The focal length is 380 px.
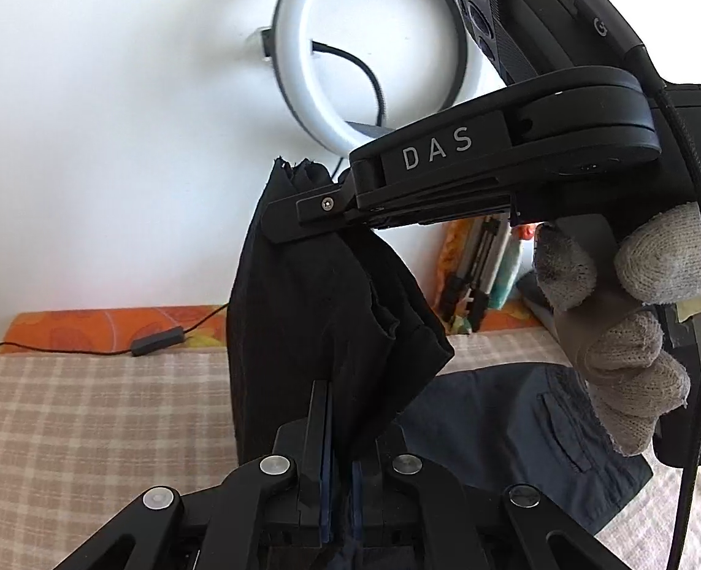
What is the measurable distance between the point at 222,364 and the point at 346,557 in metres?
0.239

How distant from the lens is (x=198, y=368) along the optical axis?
0.377m

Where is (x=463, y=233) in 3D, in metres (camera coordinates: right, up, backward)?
(0.156, 0.072, -0.505)

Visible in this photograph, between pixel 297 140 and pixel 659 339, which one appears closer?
pixel 659 339

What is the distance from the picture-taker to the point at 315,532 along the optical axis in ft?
0.218

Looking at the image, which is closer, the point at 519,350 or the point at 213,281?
the point at 213,281

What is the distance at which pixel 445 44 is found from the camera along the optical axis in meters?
0.343

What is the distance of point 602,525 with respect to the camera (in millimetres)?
266

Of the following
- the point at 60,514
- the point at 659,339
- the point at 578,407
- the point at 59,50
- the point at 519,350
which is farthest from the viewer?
the point at 519,350

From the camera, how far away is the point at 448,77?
36.7 cm

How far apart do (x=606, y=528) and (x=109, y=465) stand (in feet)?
1.640

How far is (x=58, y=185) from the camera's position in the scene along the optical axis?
324mm

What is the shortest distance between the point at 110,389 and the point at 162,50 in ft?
1.152

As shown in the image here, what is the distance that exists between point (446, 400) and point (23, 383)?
482 millimetres

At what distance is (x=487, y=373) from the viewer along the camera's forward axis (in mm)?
439

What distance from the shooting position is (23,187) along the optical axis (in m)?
0.306

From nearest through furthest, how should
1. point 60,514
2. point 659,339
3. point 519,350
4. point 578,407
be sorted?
point 659,339, point 60,514, point 578,407, point 519,350

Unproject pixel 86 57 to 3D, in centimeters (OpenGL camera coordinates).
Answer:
(-26.4, 23.2, -26.0)

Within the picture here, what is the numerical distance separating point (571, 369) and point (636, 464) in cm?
17.6

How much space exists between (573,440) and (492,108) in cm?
44.0

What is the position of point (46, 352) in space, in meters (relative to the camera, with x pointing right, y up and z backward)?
(-0.368, -0.080, -0.342)

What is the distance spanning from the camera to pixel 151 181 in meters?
0.362
